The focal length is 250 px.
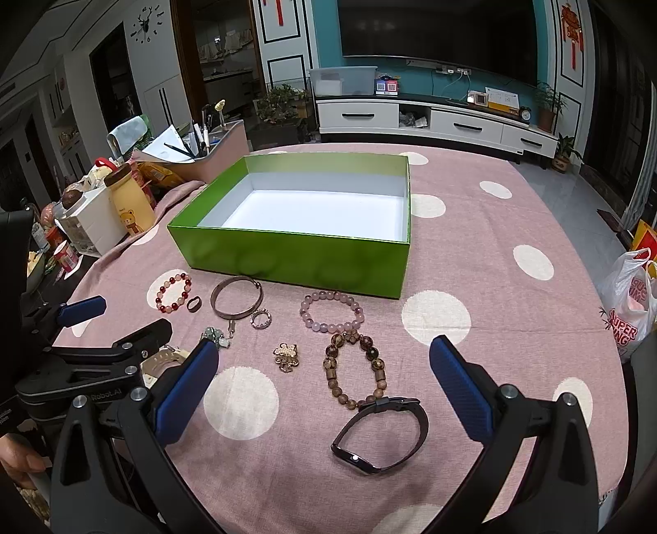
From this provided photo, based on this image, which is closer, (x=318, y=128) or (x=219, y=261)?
(x=219, y=261)

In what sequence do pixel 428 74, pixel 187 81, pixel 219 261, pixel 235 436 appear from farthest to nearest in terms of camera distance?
1. pixel 187 81
2. pixel 428 74
3. pixel 219 261
4. pixel 235 436

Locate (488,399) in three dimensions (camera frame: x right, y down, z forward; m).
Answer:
(0.053, 0.043, 0.062)

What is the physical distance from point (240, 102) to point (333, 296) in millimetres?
3847

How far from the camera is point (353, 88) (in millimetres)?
1494

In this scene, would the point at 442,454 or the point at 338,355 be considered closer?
the point at 442,454

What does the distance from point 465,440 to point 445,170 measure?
1.576 ft

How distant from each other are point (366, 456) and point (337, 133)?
6.485 feet

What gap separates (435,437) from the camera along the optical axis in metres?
0.150

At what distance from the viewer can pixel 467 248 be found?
11.41 inches

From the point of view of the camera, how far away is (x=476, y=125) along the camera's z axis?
1.414m

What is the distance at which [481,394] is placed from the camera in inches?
2.55

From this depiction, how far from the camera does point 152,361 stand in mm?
205

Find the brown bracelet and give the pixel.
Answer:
[354,371]

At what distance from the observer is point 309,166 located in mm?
385

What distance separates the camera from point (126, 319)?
259 millimetres

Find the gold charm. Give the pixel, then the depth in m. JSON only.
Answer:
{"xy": [286, 355], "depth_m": 0.205}

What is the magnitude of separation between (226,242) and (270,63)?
2.209 m

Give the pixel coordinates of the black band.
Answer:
(380, 431)

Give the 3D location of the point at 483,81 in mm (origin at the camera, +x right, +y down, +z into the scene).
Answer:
(1287, -1503, 1330)
